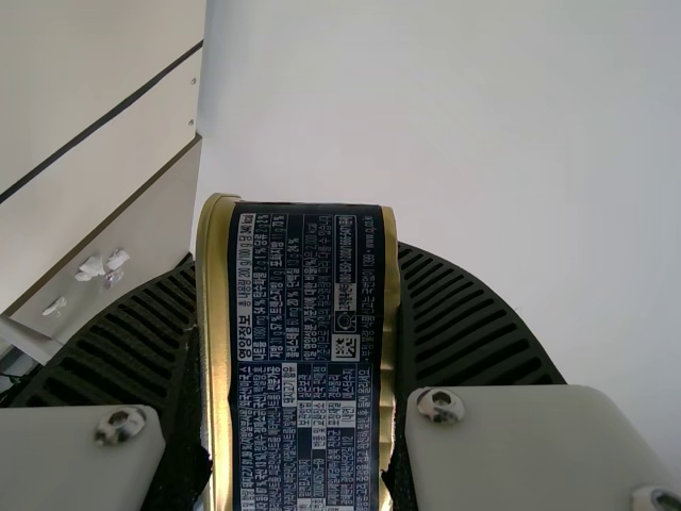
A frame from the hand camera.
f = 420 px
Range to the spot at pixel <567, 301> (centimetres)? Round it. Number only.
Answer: 79
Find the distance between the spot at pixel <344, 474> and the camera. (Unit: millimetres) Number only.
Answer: 104
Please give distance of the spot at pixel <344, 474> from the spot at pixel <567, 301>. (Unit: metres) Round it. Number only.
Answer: 0.82
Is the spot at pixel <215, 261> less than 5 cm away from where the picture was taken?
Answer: No.
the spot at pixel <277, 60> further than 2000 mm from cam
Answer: No.
